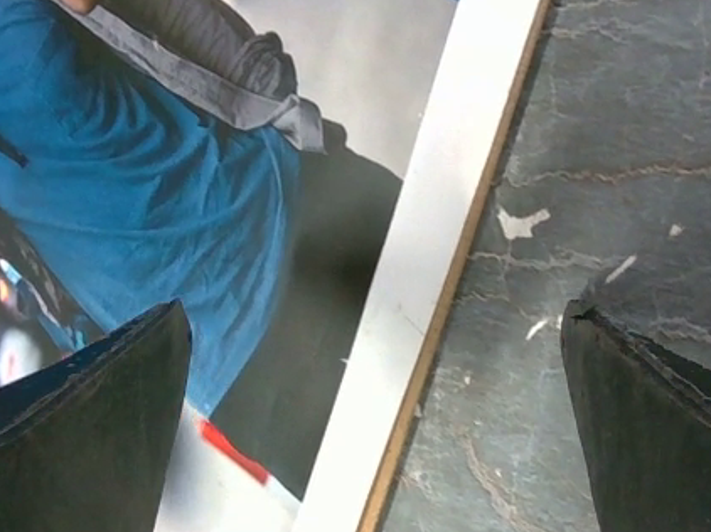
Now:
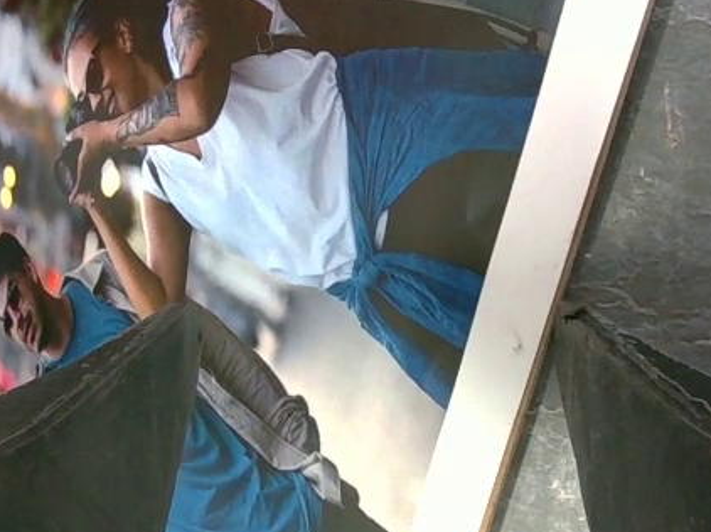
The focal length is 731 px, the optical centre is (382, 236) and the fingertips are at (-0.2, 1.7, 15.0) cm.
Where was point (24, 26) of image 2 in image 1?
out of view
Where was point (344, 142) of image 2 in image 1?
out of view
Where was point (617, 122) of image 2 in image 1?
out of view
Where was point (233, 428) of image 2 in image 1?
[182, 96]
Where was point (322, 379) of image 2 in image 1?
[300, 4]
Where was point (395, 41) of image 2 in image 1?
out of view
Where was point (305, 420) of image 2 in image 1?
[278, 60]
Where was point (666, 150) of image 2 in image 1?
out of view
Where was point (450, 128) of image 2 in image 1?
out of view
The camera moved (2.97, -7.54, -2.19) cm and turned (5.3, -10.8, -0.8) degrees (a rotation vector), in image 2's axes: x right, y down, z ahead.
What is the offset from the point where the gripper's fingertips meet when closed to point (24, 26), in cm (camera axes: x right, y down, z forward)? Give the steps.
In image 1: out of view, so can't triangulate
Depth by eye ≈ 26.2 cm
Right of the camera = (x - centre x) * depth / focal length = (24 - 382) * 26.2 / 731 = -12.8 cm
Down from the camera = (y - centre y) * depth / focal length = (26 - 236) * 26.2 / 731 = -7.5 cm
Offset = (right, down, depth) - fingertips = (-12.8, -7.5, 26.2) - (-0.2, 1.7, 15.0) = (-12.6, -9.2, 11.2) cm
Is that point where the fingertips would close? no
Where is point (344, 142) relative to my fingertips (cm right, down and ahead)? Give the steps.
In image 1: out of view, so can't triangulate
Depth by eye ≈ 18.2 cm
Right of the camera = (x - centre x) * depth / focal length = (344 - 382) * 18.2 / 731 = -0.9 cm
Down from the camera = (y - centre y) * depth / focal length = (142 - 236) * 18.2 / 731 = -2.3 cm
Offset = (right, down, depth) - fingertips = (-0.9, -2.3, 18.2) - (-0.2, 1.7, 15.0) = (-0.7, -4.0, 3.2) cm
Is that point where the fingertips would close? no
